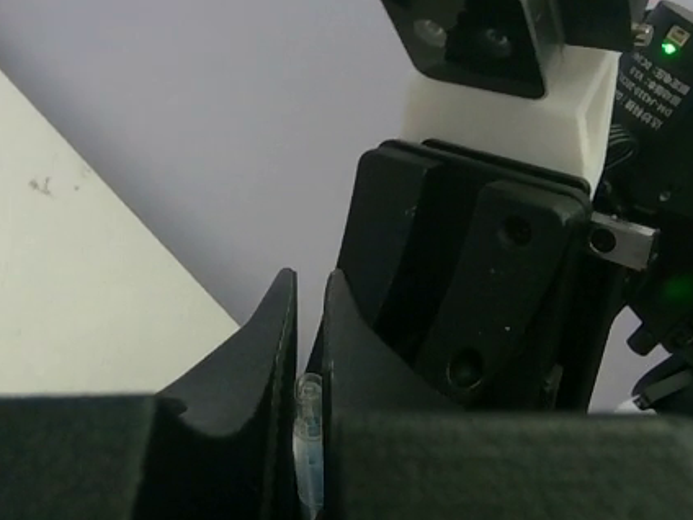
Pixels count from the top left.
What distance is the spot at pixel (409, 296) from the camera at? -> 0.167 m
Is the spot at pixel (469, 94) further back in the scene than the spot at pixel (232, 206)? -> No
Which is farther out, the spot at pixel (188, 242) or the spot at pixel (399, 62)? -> The spot at pixel (188, 242)
